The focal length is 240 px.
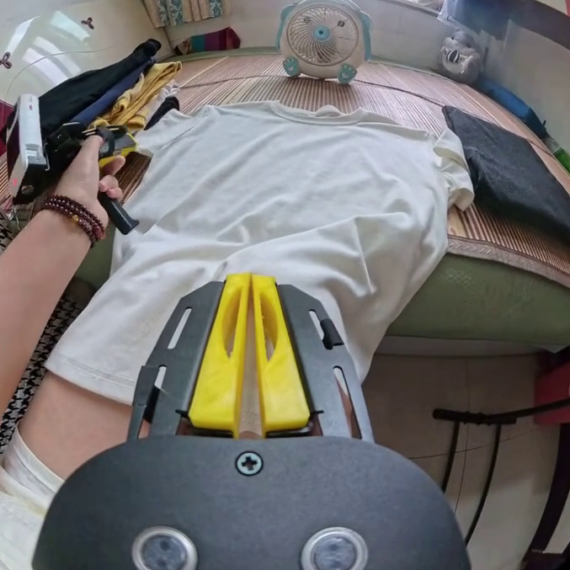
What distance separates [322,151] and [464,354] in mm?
827

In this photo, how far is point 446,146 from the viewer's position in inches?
13.01

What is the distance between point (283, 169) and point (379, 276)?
0.23m

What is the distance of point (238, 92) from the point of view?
0.55 meters

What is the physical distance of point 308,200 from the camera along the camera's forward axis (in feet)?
1.05

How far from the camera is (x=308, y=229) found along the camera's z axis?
0.972 ft

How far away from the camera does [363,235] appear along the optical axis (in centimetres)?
27.3

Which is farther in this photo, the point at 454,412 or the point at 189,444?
the point at 454,412

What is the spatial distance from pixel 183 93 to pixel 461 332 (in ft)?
3.36

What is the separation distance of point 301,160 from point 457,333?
384mm

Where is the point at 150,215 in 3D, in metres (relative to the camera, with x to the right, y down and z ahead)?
(-0.198, -0.105, 0.304)

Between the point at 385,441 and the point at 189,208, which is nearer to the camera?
the point at 189,208

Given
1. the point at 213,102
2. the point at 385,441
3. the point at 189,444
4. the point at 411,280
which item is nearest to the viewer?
the point at 189,444

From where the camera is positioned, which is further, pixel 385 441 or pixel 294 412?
pixel 385 441

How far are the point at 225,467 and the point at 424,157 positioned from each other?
521 millimetres

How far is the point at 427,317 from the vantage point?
318 mm

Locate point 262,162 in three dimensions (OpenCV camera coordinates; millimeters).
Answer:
(-35, -206, 364)

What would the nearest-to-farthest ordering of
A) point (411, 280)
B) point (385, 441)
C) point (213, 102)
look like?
point (411, 280), point (213, 102), point (385, 441)

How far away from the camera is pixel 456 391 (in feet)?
2.19

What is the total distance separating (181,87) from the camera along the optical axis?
67.2 centimetres

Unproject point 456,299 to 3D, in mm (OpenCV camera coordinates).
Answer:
(249, 20, 293)

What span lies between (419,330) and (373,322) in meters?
0.14

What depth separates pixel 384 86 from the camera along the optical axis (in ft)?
2.08
